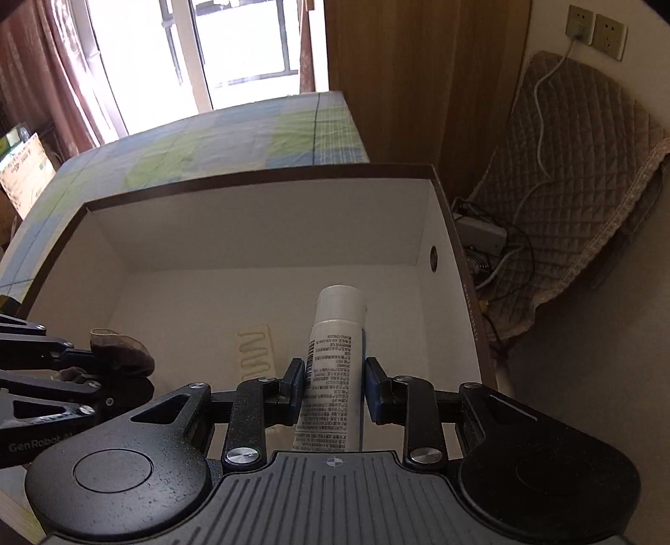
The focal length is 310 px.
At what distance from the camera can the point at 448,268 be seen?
7.49 inches

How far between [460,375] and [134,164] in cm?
64.6

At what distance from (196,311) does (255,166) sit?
0.257m

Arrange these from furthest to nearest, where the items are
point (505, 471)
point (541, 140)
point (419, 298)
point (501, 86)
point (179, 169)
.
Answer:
point (501, 86) > point (541, 140) > point (179, 169) > point (419, 298) > point (505, 471)

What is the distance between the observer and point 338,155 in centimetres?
43.5

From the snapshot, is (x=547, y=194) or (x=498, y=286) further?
(x=498, y=286)

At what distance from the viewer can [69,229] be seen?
0.221 m

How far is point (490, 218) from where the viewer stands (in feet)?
2.410

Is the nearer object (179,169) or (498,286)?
(179,169)

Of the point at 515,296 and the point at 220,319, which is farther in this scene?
the point at 515,296

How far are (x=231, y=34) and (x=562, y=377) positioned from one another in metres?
2.212

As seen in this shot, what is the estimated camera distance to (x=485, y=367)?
0.128m

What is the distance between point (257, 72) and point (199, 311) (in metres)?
1.836

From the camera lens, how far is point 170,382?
0.244 m

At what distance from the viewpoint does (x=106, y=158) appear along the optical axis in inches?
21.24

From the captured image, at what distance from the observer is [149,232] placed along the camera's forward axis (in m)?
0.269

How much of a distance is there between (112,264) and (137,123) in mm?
1834

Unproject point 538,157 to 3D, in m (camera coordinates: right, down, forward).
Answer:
(0.386, -0.253, 0.459)

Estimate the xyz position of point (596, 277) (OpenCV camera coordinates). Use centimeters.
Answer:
(54.3, -2.9, 47.7)

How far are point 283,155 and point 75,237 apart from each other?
1.055 feet

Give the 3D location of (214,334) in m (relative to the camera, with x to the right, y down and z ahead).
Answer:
(-0.109, 0.040, 0.271)

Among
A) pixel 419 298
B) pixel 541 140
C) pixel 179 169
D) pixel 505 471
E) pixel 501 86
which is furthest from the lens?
pixel 501 86

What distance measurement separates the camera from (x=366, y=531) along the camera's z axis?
38 mm
